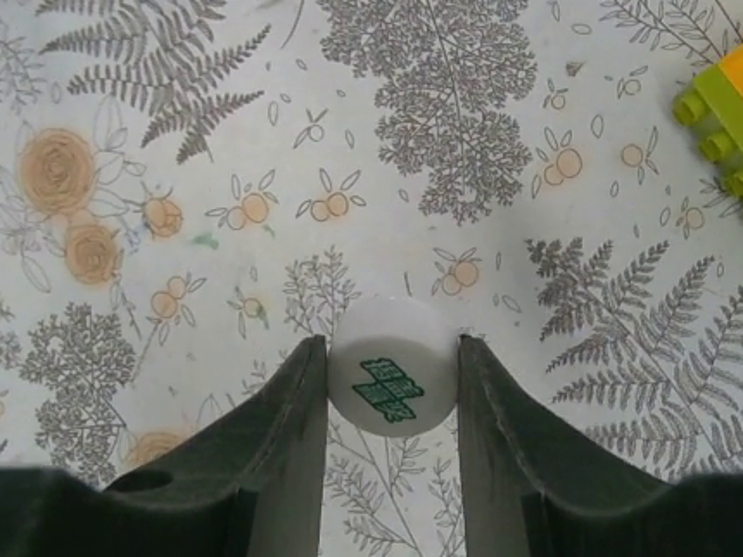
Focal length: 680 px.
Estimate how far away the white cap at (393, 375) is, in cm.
14.8
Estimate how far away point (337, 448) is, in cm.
8.6
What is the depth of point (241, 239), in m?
0.295
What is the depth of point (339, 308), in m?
0.288
